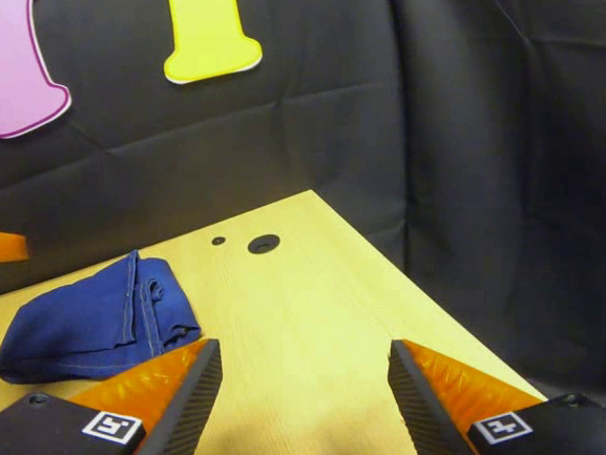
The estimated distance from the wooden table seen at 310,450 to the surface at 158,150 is 52 cm.
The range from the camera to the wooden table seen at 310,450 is 23 cm.
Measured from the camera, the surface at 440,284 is 76 cm away.
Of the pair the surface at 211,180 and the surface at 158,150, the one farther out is the surface at 211,180.
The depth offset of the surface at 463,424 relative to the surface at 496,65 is -36 cm.
